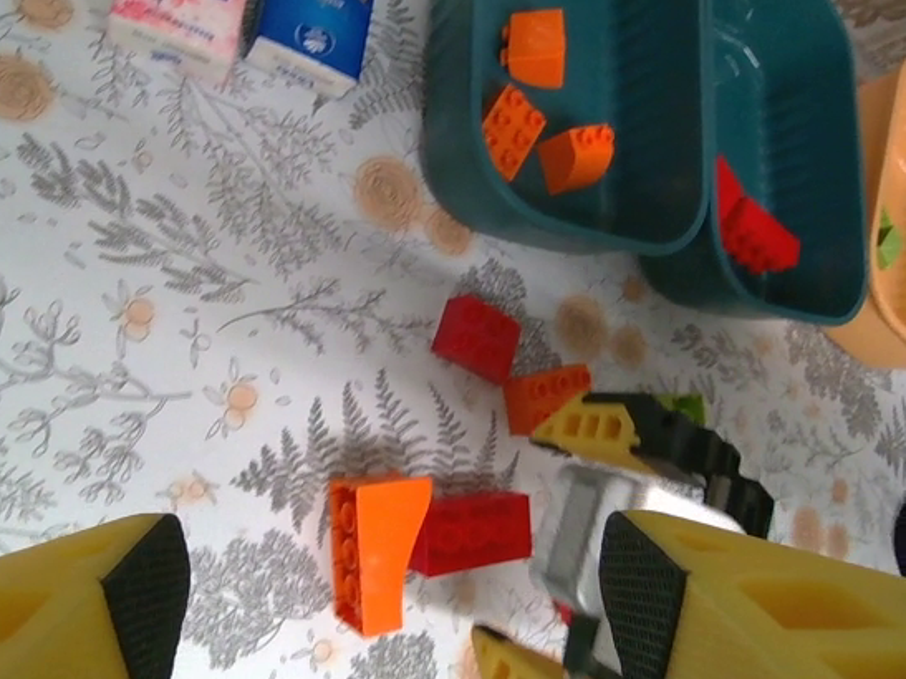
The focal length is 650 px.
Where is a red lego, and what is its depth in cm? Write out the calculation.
Pixel: (469, 532)
Edges: (464, 495), (473, 567)
Size in pixels = √((473 - 464)² + (567 - 495)²) = 73 px
Actual size ≈ 3.4 cm
Depth = focal length · actual size / size in pixels = 650 · 3.4 / 73 = 30.3 cm
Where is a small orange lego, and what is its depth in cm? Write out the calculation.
Pixel: (577, 156)
Edges: (542, 167), (612, 149)
Size in pixels = √((612 - 542)² + (167 - 149)²) = 72 px
Actual size ≈ 4.1 cm
Depth = focal length · actual size / size in pixels = 650 · 4.1 / 72 = 37.0 cm
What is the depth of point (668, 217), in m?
0.37
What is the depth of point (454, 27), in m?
0.32
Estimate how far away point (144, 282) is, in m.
0.28
